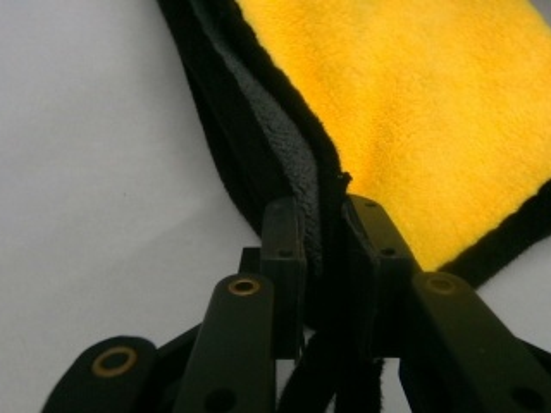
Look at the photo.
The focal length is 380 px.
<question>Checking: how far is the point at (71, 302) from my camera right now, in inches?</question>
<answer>Depth: 4.4 inches.</answer>
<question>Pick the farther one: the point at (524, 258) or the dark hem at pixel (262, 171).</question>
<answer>The point at (524, 258) is further.</answer>
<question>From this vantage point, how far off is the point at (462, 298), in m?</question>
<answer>0.065 metres from the camera.</answer>
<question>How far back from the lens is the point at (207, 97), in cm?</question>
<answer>The depth is 11.8 centimetres.</answer>
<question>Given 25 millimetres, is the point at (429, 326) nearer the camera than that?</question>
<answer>No.</answer>
